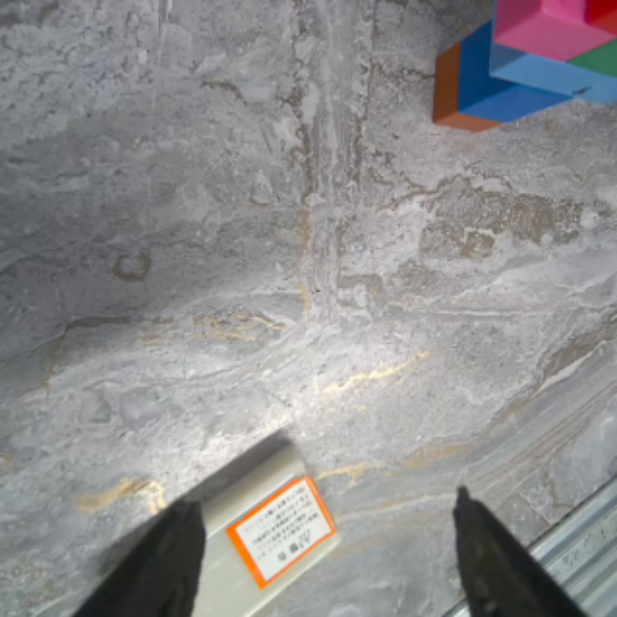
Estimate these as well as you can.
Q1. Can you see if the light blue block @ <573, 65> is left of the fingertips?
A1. no

